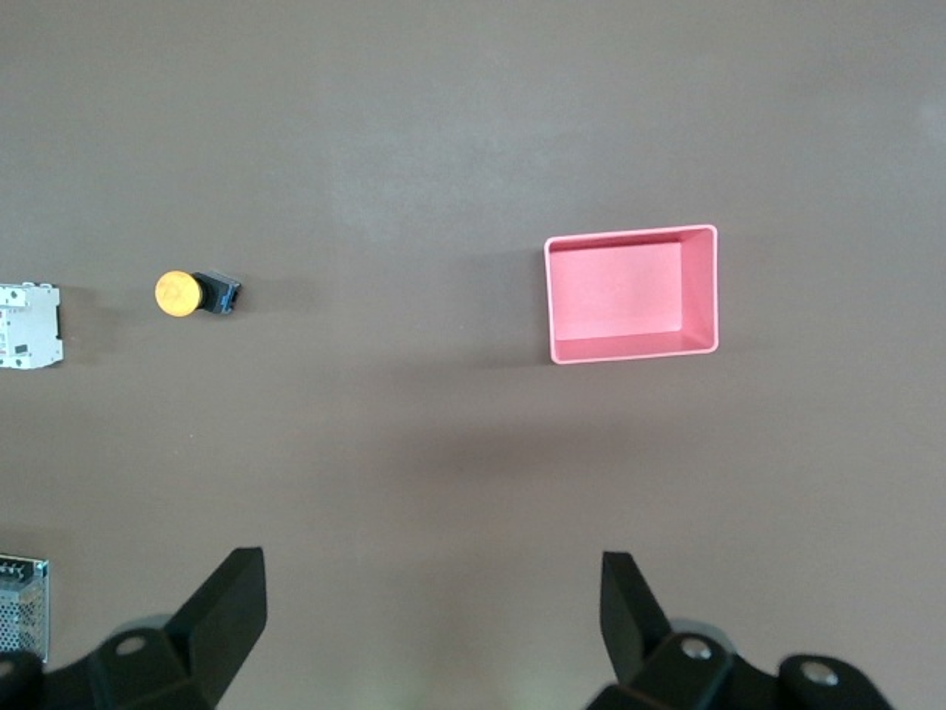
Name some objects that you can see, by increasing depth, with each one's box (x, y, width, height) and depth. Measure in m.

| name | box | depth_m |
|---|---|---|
| white electrical contactor | [0, 283, 64, 87] | 0.543 |
| pink plastic bin | [545, 225, 173, 139] | 0.552 |

